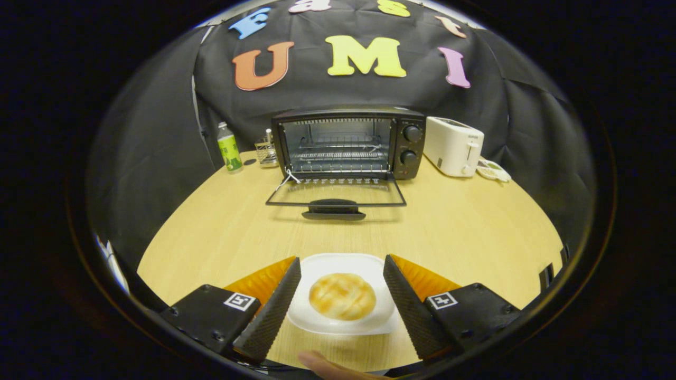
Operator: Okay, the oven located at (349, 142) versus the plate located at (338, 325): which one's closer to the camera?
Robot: The closer one is the plate.
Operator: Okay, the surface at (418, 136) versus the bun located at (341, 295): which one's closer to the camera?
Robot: The closer one is the bun located at (341, 295).
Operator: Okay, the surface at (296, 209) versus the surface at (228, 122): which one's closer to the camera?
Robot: The closer one is the surface at (296, 209).
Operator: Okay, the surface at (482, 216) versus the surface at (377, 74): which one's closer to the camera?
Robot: The closer one is the surface at (482, 216).
